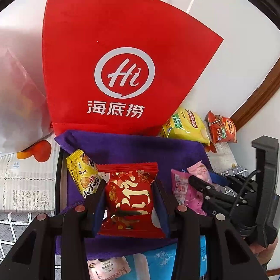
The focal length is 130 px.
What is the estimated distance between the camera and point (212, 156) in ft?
1.259

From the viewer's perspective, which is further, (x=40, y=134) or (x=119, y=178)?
(x=40, y=134)

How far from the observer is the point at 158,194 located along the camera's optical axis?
9.0 centimetres

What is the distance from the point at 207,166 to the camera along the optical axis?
0.312m

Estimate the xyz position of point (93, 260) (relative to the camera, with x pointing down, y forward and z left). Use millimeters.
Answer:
(166, 118, 62)

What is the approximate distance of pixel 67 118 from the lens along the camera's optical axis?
0.202 m

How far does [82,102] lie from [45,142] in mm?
128

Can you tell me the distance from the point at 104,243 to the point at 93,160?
0.489ft

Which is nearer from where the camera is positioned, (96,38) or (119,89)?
(96,38)

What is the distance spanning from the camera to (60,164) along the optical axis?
0.188m

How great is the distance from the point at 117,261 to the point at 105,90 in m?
0.260

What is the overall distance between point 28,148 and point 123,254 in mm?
261

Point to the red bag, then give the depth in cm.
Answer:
(124, 65), 15.3 cm

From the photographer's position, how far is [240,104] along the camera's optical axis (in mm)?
462

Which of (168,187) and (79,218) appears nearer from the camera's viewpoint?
(79,218)

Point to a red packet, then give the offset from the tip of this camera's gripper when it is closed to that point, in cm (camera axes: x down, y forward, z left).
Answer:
(132, 200), offset (0.0, -3.7, -0.4)

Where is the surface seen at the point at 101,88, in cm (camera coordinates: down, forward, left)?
(-7.5, 17.6, 5.4)

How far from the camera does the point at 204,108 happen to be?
0.445m

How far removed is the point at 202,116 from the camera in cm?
48.0
